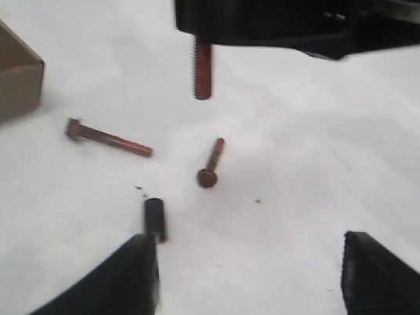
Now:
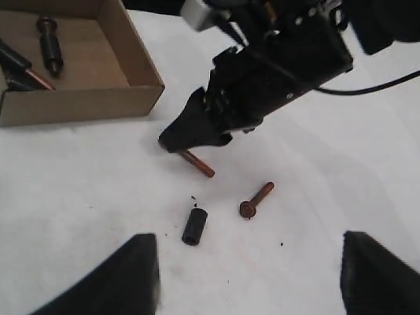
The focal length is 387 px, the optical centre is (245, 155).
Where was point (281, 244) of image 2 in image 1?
[258, 201]
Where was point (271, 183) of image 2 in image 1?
[221, 140]
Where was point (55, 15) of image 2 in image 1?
out of view
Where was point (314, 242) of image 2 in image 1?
[287, 184]
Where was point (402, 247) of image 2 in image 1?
[368, 155]
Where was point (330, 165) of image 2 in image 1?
[272, 98]
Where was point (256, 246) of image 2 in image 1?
[230, 214]
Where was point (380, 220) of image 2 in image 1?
[339, 136]
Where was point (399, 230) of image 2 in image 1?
[359, 140]
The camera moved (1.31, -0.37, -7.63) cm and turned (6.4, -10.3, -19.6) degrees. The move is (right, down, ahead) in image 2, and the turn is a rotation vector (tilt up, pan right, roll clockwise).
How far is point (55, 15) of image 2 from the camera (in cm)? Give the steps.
Same point in image 1: out of view, so can't triangulate
Depth by eye: about 44.4 cm
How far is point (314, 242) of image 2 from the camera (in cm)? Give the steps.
Same point in image 1: (287, 184)
Lens distortion: small
With the camera's turn undone = (287, 184) rotated by (-6.4, 10.3, 19.6) degrees = (339, 254)
Shift in x = 339 - 314 = 25 px
Pixels from centre = 339 - 245 = 94 px
Depth = (focal length * move right - pixels from centre * move ahead) / shift = (387 * 1.31 - 94 * (-7.63)) / 25 = (506.97 - (-717.22)) / 25 = 1224.19 / 25 = 49.0 cm
